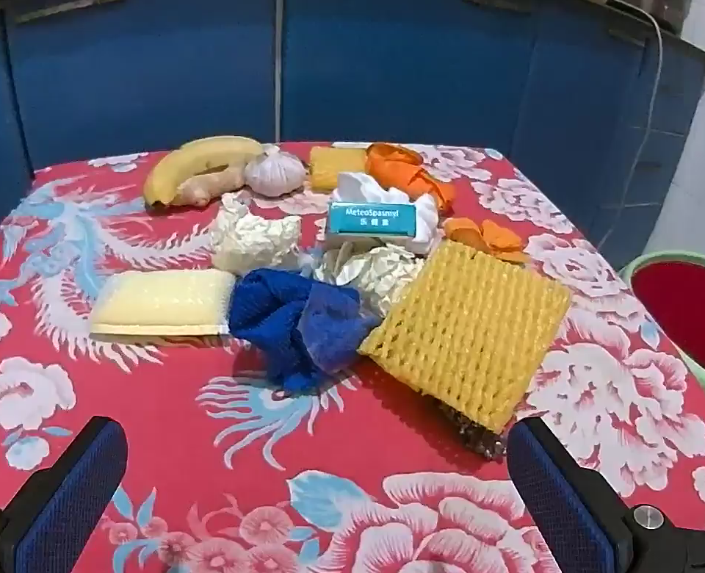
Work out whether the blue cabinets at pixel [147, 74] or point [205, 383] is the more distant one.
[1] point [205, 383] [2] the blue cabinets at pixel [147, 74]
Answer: [2] the blue cabinets at pixel [147, 74]
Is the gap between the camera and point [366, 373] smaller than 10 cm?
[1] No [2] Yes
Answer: [1] No
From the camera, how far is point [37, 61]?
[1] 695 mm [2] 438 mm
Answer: [2] 438 mm
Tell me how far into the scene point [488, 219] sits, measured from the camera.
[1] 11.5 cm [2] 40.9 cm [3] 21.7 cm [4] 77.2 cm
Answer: [2] 40.9 cm
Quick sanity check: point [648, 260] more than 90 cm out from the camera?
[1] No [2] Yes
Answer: [1] No
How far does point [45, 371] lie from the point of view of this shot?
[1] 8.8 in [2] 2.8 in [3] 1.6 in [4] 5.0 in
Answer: [1] 8.8 in
